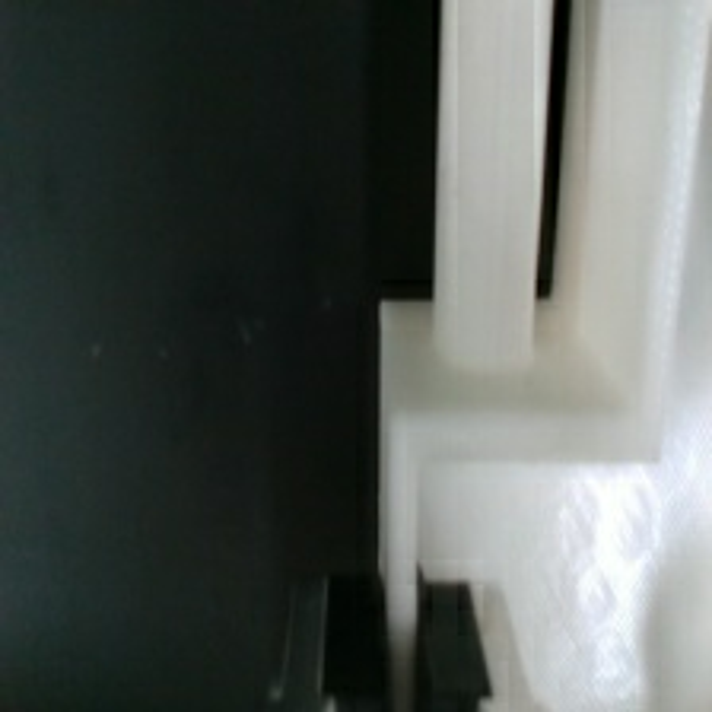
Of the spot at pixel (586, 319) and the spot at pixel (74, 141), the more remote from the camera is the spot at pixel (586, 319).
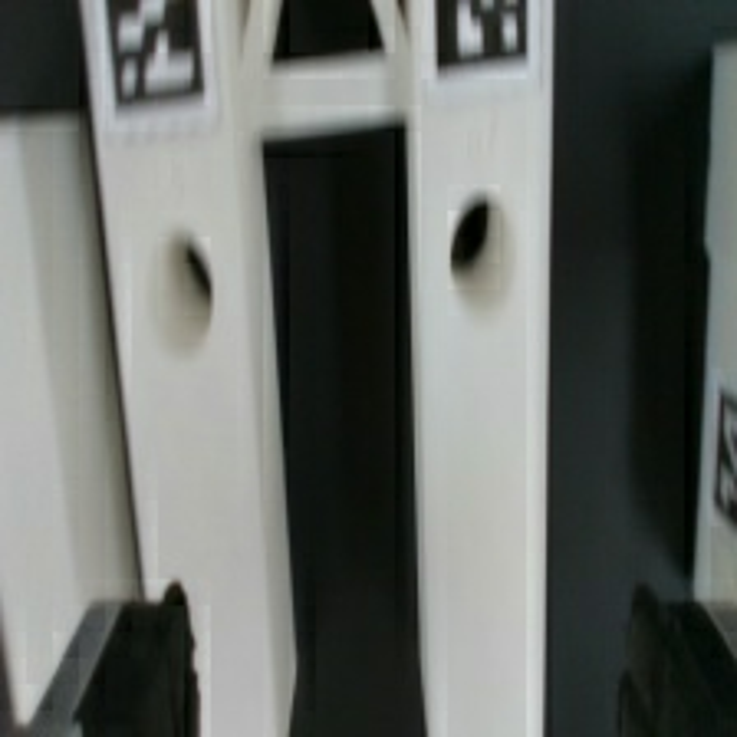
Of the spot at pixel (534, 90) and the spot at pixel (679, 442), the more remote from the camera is the spot at pixel (679, 442).
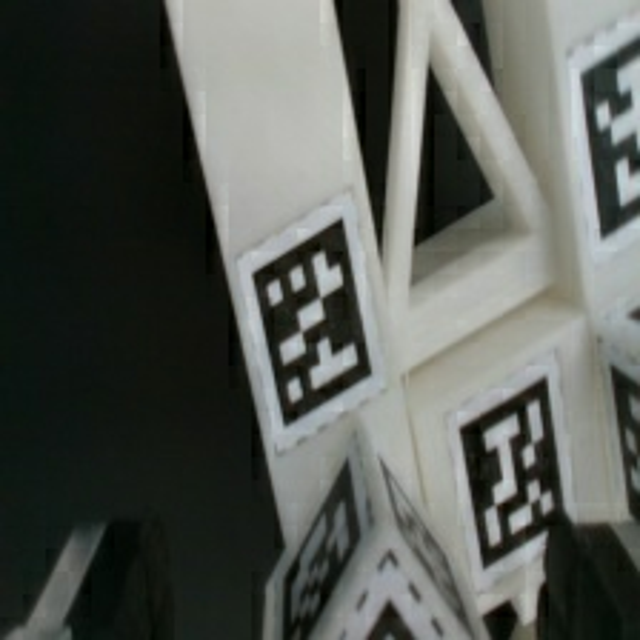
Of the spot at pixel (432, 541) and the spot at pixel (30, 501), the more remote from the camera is the spot at pixel (30, 501).
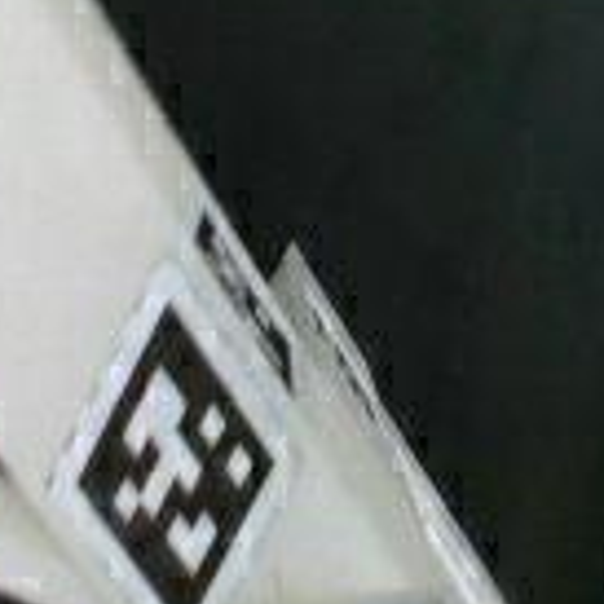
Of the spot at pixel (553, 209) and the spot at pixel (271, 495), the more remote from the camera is the spot at pixel (553, 209).
